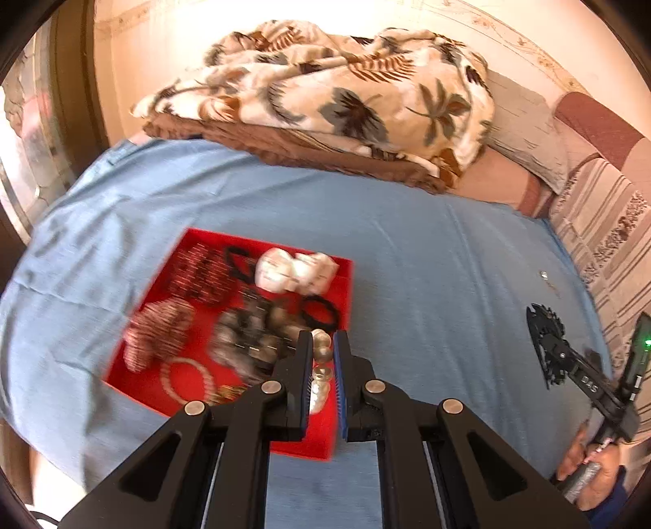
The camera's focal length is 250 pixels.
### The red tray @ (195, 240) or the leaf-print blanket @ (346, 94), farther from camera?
the leaf-print blanket

